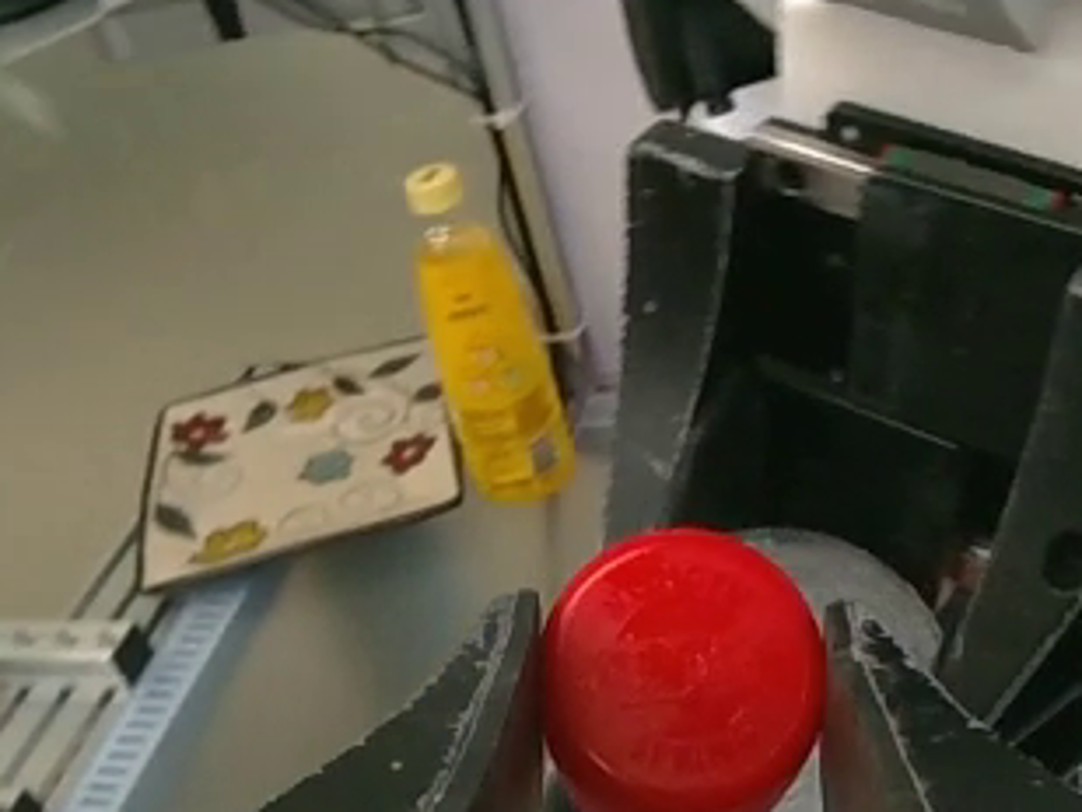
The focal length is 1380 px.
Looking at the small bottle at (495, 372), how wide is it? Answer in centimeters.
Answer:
6.2
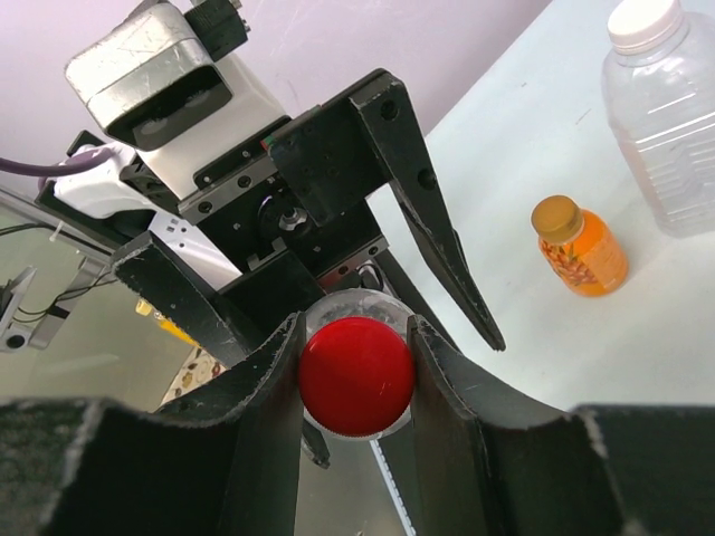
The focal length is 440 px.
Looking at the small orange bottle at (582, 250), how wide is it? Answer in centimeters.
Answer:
5.8
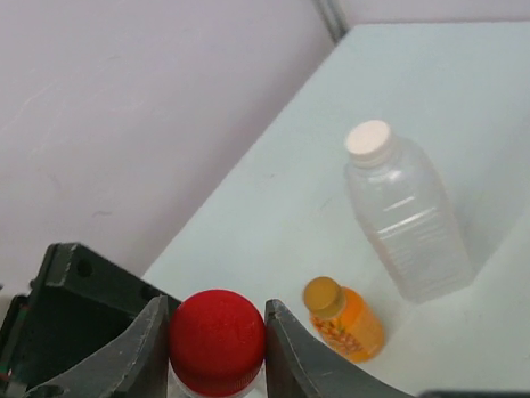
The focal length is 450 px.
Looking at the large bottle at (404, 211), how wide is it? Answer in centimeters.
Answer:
7.9
